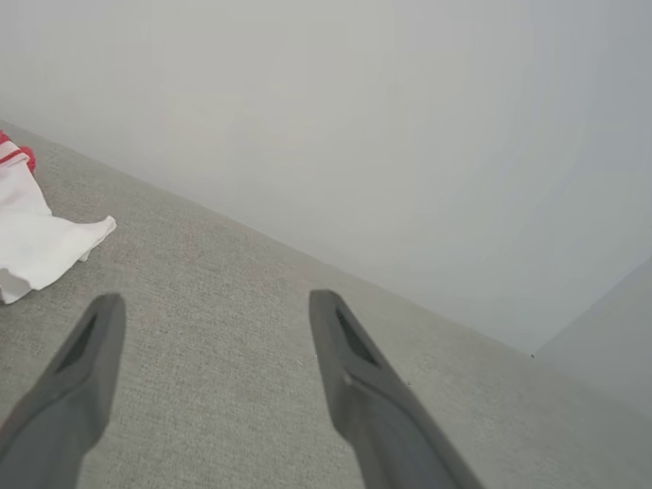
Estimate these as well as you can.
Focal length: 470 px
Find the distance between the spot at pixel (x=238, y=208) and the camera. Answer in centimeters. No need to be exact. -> Around 56 cm.
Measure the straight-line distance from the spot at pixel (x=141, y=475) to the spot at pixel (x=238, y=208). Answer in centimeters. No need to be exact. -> The distance is about 40 cm.
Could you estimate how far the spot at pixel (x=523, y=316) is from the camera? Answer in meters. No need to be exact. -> Its depth is about 0.75 m.
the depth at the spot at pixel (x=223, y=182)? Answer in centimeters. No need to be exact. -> Roughly 53 cm.
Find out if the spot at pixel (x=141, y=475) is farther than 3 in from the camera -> Yes
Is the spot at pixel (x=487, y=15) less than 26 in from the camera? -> Yes
